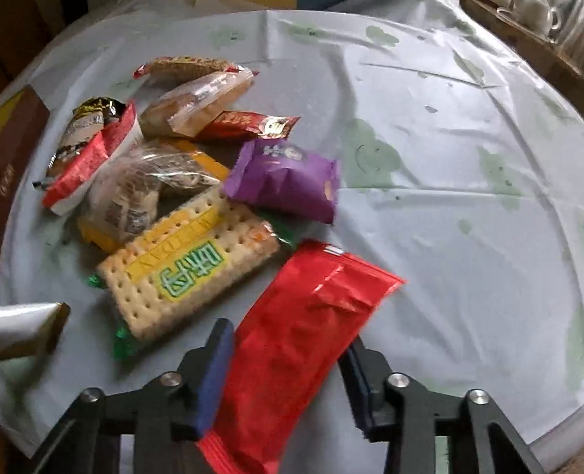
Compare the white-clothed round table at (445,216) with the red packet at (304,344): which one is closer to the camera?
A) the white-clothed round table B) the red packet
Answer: B) the red packet
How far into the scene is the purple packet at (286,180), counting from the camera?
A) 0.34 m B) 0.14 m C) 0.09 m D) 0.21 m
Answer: B) 0.14 m
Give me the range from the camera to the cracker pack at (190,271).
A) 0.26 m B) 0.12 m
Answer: B) 0.12 m
